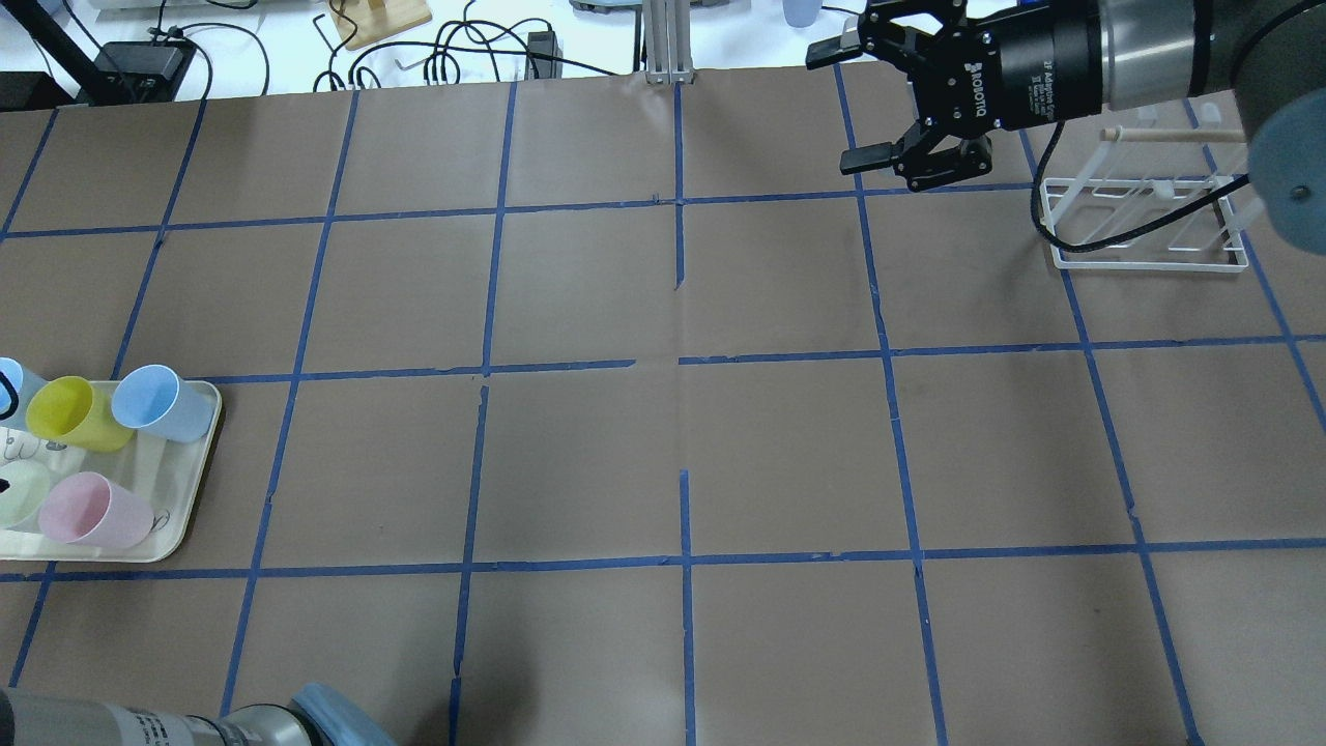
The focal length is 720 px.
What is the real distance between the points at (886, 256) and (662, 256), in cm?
28.9
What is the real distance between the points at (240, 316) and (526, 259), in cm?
38.0
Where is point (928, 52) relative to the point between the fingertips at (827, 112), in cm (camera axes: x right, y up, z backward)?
5.0, 1.5, 6.4
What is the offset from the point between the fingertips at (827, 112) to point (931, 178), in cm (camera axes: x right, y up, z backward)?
7.9, -4.5, -0.9
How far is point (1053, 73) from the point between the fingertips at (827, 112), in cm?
14.8
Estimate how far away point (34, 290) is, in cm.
98.8
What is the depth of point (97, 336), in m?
0.95
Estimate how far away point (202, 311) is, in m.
0.95
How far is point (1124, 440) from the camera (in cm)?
81.5
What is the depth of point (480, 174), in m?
1.02
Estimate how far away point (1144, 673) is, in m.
0.72
